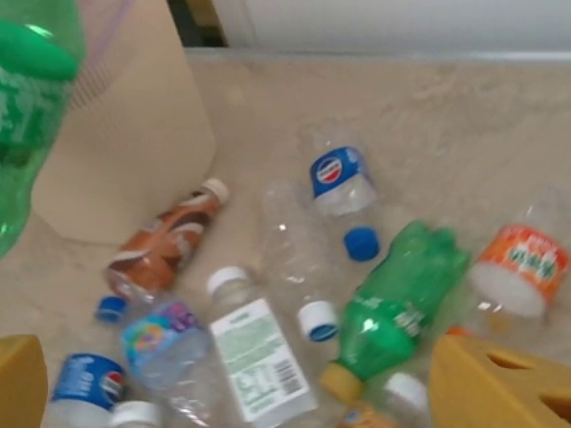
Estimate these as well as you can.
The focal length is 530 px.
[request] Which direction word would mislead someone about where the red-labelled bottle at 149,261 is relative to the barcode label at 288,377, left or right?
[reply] right
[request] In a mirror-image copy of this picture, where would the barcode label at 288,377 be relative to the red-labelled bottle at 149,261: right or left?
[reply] left
